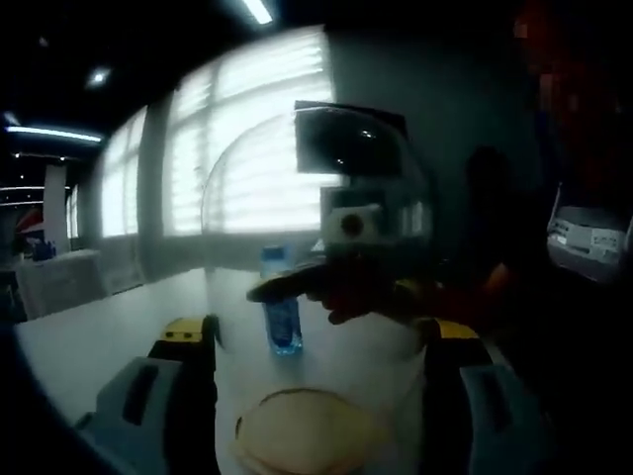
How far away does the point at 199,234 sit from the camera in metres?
1.52

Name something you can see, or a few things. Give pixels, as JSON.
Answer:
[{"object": "clear glass dome cover", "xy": [308, 198]}, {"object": "blue Mizone bottle", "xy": [281, 312]}, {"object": "white table", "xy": [89, 336]}]

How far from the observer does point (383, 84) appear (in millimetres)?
1127

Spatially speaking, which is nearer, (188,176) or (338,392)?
(338,392)

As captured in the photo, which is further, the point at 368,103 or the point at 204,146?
the point at 204,146

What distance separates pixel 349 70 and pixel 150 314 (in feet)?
5.79

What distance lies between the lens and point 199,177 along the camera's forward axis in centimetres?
148.5

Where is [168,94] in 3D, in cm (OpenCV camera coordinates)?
(-179.4, -160.3, 155.3)

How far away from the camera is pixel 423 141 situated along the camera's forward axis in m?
1.08

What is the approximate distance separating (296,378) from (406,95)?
152.2cm

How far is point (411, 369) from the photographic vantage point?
274mm

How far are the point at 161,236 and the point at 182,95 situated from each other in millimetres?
1507

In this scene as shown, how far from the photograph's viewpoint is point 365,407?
0.688 feet

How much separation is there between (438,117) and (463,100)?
0.951 ft

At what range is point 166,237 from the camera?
1624mm

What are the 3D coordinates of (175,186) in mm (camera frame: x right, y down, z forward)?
(-1342, -411, 1556)

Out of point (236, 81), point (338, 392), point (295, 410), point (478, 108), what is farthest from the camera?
point (236, 81)

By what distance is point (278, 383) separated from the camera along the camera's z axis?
27.3 cm
